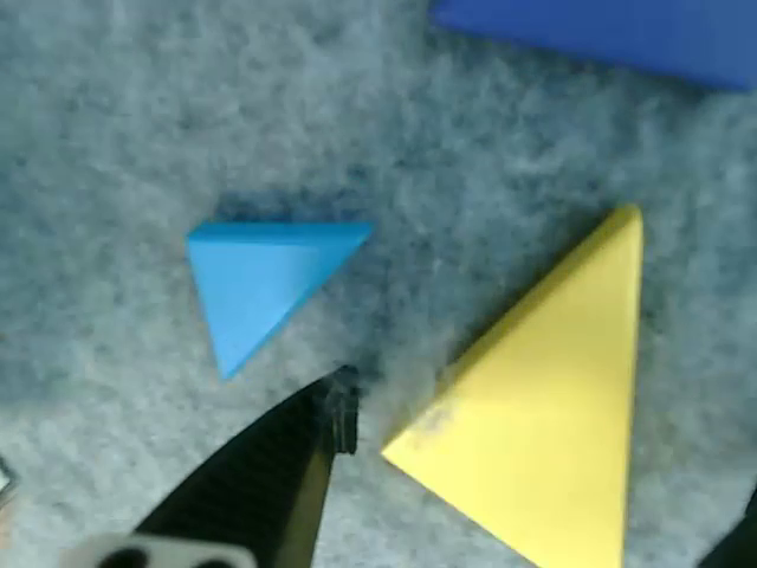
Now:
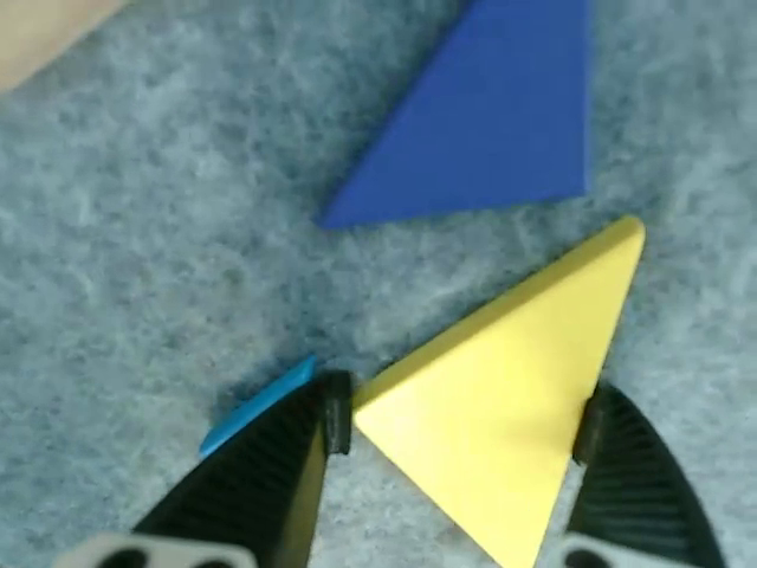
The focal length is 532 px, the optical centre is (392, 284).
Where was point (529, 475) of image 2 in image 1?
[524, 412]
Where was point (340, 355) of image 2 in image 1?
[373, 207]
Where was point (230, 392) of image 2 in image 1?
[230, 207]
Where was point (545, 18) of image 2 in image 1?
out of view
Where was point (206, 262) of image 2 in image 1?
[267, 32]
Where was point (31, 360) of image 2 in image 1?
[13, 84]
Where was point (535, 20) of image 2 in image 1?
out of view
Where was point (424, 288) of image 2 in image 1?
[503, 156]
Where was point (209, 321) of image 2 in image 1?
[241, 110]
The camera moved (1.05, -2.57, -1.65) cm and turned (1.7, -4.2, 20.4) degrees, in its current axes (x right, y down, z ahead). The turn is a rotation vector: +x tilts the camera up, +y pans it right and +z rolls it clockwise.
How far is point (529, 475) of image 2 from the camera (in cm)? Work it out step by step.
In image 1: (524, 412)
Lens distortion: small
Without the rotation = (524, 412) rotated by (-1.7, 4.2, -20.4) degrees = (607, 369)
Parallax in y = 369 - 475 = -106 px
Pixels from centre = 369 - 284 = 85 px
Depth = (focal length × move down - pixels from centre × move ahead) / parallax = (532 × (-2.57) - 85 × (-1.65)) / (-106) = (-1367.24 - (-140.25)) / (-106) = -1226.99 / (-106) = 11.6 cm
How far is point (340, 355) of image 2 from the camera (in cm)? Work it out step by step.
In image 1: (373, 207)
Lens distortion: small
Without the rotation = (373, 207) rotated by (-1.7, 4.2, -20.4) degrees = (388, 227)
Parallax in y = 227 - 355 = -128 px
Pixels from centre = 227 - 284 = -57 px
Depth = (focal length × move down - pixels from centre × move ahead) / parallax = (532 × (-2.57) - (-57) × (-1.65)) / (-128) = (-1367.24 - 94.05) / (-128) = -1461.29 / (-128) = 11.4 cm
